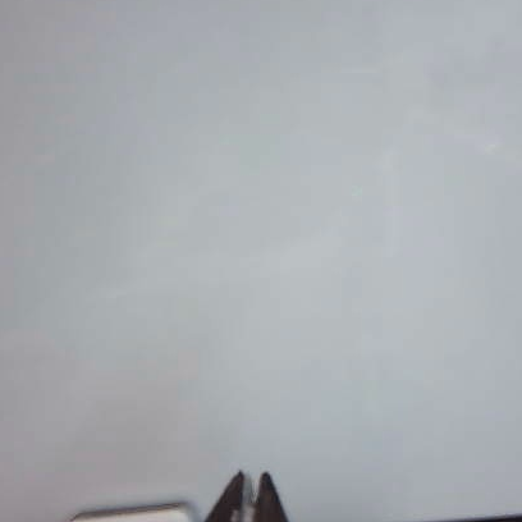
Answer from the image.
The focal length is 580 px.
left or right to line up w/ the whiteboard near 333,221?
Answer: Right, no doubt.
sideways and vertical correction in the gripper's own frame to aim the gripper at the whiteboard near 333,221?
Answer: You'd move 2.2 cm to the right and 14.3 cm down.
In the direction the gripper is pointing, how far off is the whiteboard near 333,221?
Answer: That'd be 35.7 cm.
